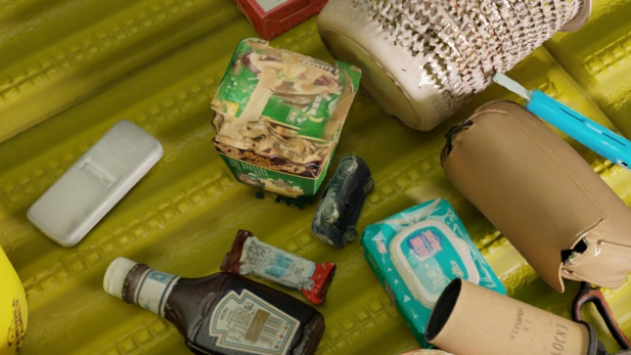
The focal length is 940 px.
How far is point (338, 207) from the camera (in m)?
0.870
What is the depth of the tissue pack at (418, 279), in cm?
85.7
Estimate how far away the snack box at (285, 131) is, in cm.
87.6
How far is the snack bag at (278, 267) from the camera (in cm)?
86.3
